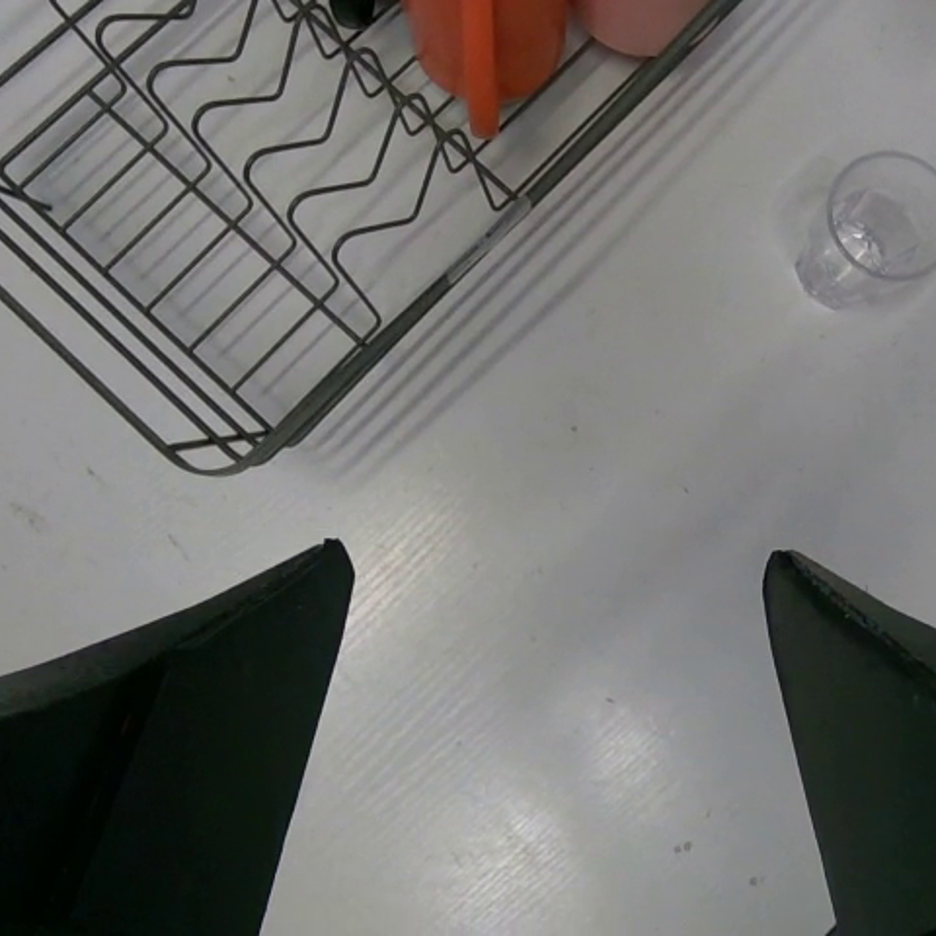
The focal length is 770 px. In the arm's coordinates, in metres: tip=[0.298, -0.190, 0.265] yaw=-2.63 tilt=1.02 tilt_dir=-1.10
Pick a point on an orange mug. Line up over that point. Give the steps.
Orange mug: at (490, 49)
Where the gripper would land: (545, 572)
Offset right in the image ≈ -0.030 m
Offset up in the image ≈ 0.226 m
Image right, in the arm's axes = (cos(yaw), sin(yaw)) = (cos(-2.63), sin(-2.63)) = (-0.872, -0.490)
Image up, in the arm's axes = (-sin(yaw), cos(yaw)) = (0.490, -0.872)
Move = offset right × image right + offset up × image up = -0.030 × (-0.872, -0.490) + 0.226 × (0.490, -0.872) = (0.137, -0.182) m
Goal = tip + move = (0.298, -0.190) + (0.137, -0.182) = (0.435, -0.372) m
Distance to move = √(0.137² + (-0.182)²) = 0.228 m
Lined up before moving (within 0.02 m)? 0.228 ≥ 0.02, so no
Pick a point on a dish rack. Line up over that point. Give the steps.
Dish rack: at (238, 194)
Where the gripper would land: (545, 572)
Offset right in the image ≈ -0.170 m
Offset up in the image ≈ 0.200 m
Image right, in the arm's axes = (cos(yaw), sin(yaw)) = (cos(-2.63), sin(-2.63)) = (-0.872, -0.490)
Image up, in the arm's axes = (-sin(yaw), cos(yaw)) = (0.490, -0.872)
Move = offset right × image right + offset up × image up = -0.170 × (-0.872, -0.490) + 0.200 × (0.490, -0.872) = (0.246, -0.091) m
Goal = tip + move = (0.298, -0.190) + (0.246, -0.091) = (0.544, -0.281) m
Distance to move = √(0.246² + (-0.091)²) = 0.262 m
Lined up before moving (within 0.02 m)? 0.262 ≥ 0.02, so no
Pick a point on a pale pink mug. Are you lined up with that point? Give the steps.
Pale pink mug: at (636, 28)
Where the gripper would land: (545, 572)
Offset right in the image ≈ 0.040 m
Offset up in the image ≈ 0.276 m
Image right, in the arm's axes = (cos(yaw), sin(yaw)) = (cos(-2.63), sin(-2.63)) = (-0.872, -0.490)
Image up, in the arm's axes = (-sin(yaw), cos(yaw)) = (0.490, -0.872)
Move = offset right × image right + offset up × image up = 0.040 × (-0.872, -0.490) + 0.276 × (0.490, -0.872) = (0.100, -0.260) m
Goal = tip + move = (0.298, -0.190) + (0.100, -0.260) = (0.398, -0.450) m
Distance to move = √(0.100² + (-0.260)²) = 0.279 m
Lined up (within 0.02 m)? 0.279 ≥ 0.02, so no
